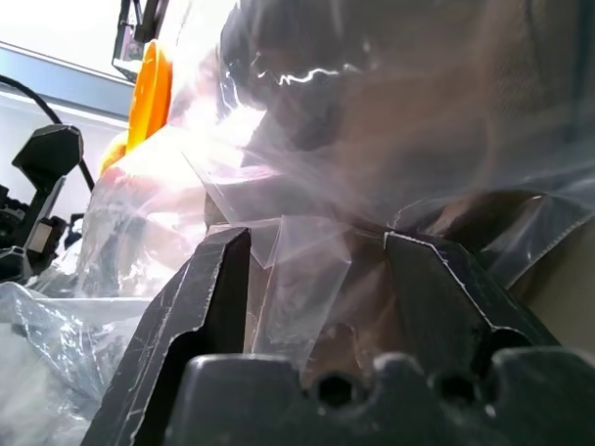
(1) The spot at pixel (373,336) and the spot at pixel (476,304): which is further from the camera?
Solution: the spot at pixel (373,336)
(2) 90 mm — is the spot at pixel (319,316) closer than that to the camera? (yes/no)
Solution: no
(3) How far does the spot at pixel (342,362) lie from the point of view of this shot?
Solution: 112 mm
(4) i need the depth for the spot at pixel (377,234)
Solution: 113 mm
(5) What depth would a depth sensor at the camera report for the spot at pixel (184,285)?
Solution: 72 mm
